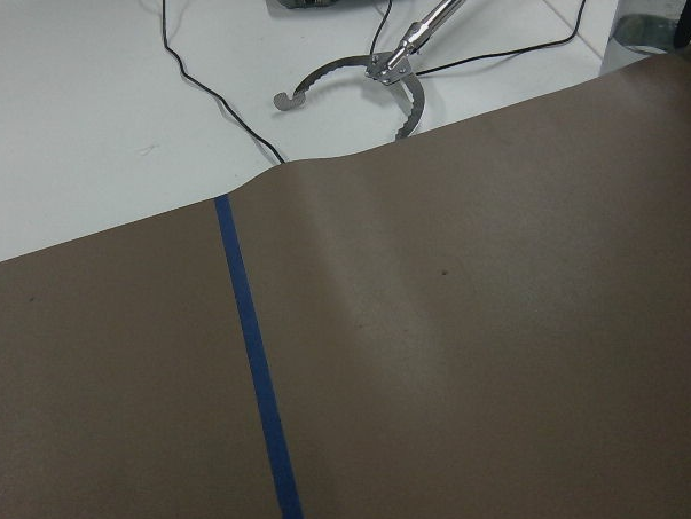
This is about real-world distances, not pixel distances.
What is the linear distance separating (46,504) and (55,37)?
0.647 metres

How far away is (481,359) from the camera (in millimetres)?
288

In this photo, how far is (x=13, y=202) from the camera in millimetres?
548

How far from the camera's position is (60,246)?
1.210 ft

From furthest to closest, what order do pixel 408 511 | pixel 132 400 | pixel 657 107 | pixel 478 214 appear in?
pixel 657 107, pixel 478 214, pixel 132 400, pixel 408 511

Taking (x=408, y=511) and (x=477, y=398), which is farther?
(x=477, y=398)

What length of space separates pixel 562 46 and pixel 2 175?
62.2cm

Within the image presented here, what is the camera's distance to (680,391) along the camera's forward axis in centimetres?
26.5

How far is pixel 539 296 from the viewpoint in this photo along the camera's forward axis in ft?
0.997

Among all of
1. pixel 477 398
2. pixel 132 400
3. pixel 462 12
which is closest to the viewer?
pixel 477 398

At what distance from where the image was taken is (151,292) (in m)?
0.339

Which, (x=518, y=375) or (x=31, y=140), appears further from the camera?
(x=31, y=140)

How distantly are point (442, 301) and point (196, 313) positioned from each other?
14.9 centimetres

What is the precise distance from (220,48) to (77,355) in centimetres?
45.7

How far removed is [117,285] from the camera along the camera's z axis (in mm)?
345

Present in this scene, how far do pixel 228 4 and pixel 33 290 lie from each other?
50.4 cm

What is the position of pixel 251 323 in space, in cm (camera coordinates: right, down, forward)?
(-5.6, 3.8, 31.7)

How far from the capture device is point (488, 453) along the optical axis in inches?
10.26

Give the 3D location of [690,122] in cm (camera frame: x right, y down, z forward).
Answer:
(23.7, -9.4, 36.0)

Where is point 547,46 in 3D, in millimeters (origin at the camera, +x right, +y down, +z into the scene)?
(224, -237, 588)

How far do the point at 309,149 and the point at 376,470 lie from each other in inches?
13.96

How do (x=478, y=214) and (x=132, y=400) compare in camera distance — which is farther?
(x=478, y=214)

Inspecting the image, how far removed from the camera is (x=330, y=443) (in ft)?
0.894
